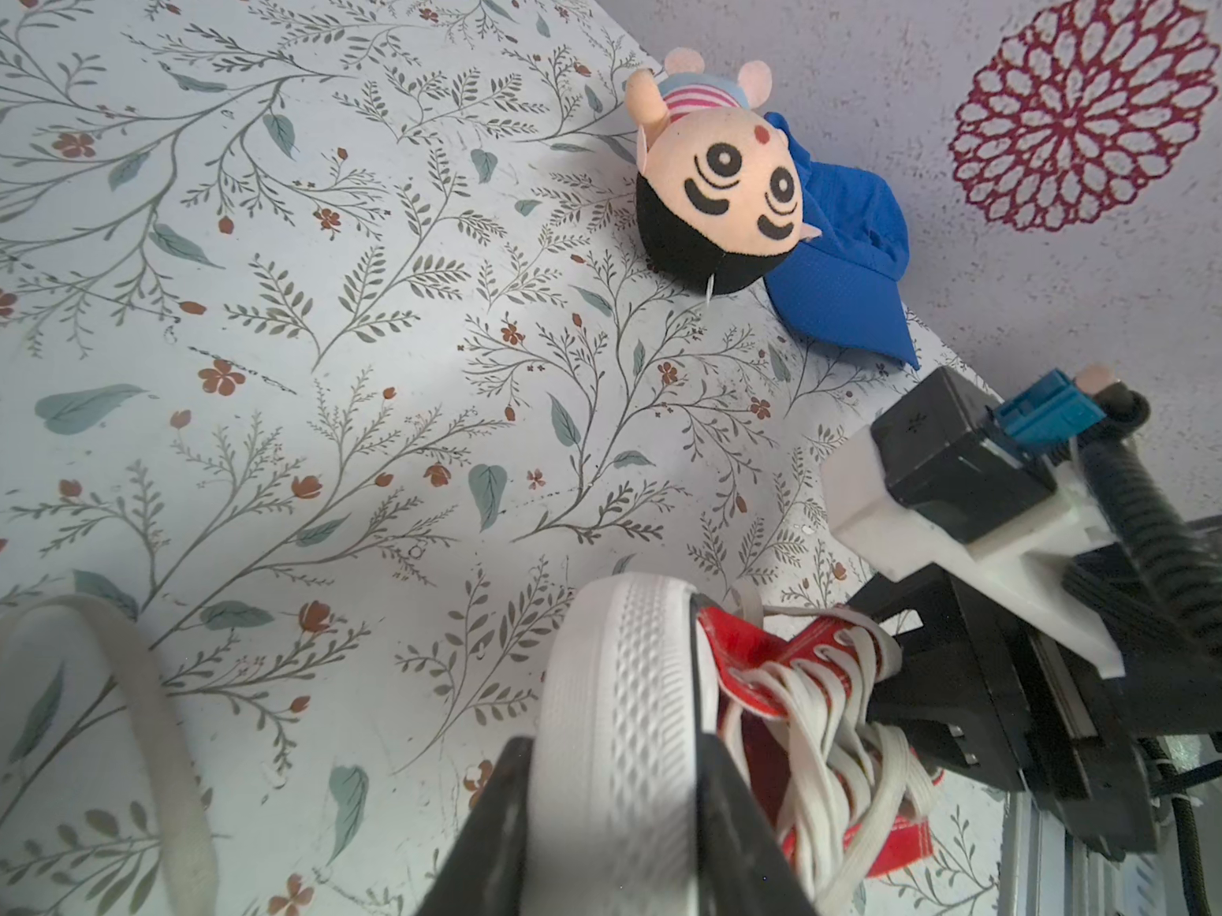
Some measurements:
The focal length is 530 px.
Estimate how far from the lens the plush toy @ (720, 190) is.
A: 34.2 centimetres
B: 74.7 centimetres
A

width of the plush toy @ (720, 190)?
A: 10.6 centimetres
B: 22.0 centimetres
A

